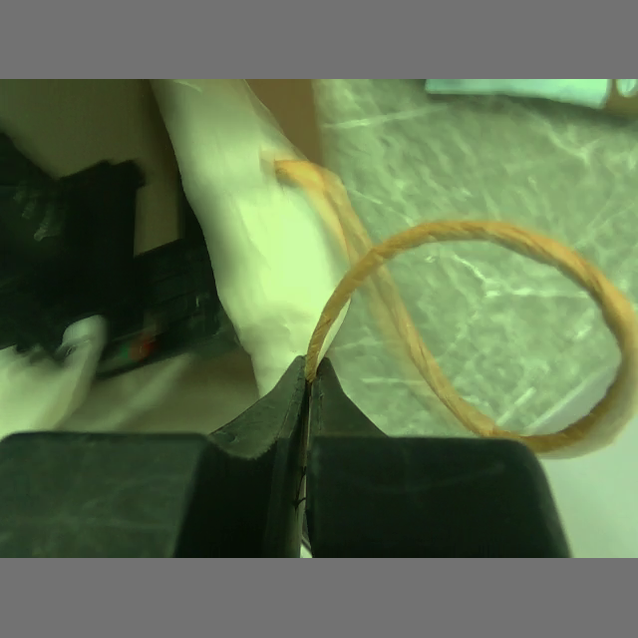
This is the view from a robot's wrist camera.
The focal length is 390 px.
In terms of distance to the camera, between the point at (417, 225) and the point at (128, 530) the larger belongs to the point at (417, 225).
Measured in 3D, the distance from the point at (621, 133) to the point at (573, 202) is ten centimetres.
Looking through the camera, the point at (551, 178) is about forty-five centimetres away.
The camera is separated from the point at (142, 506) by three centimetres.
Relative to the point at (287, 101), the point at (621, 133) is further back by eight centimetres.
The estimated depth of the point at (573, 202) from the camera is forty-seven centimetres.
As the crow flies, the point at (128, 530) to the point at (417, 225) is forty-three centimetres.
